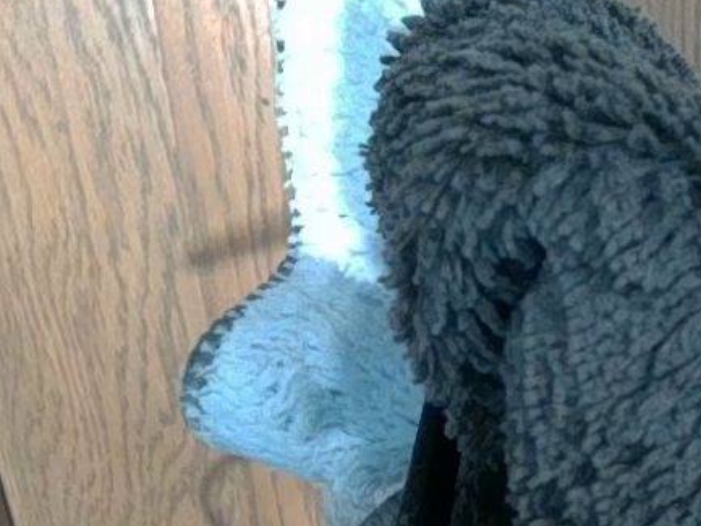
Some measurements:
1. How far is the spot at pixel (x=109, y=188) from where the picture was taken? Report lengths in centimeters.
52.8
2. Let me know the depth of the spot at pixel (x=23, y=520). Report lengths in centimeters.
60.1
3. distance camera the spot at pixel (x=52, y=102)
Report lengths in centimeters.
51.9
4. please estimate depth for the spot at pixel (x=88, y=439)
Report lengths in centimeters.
57.5
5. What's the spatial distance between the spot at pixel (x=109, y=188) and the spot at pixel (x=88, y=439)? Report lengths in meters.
0.139
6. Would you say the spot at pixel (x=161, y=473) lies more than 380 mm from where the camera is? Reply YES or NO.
YES
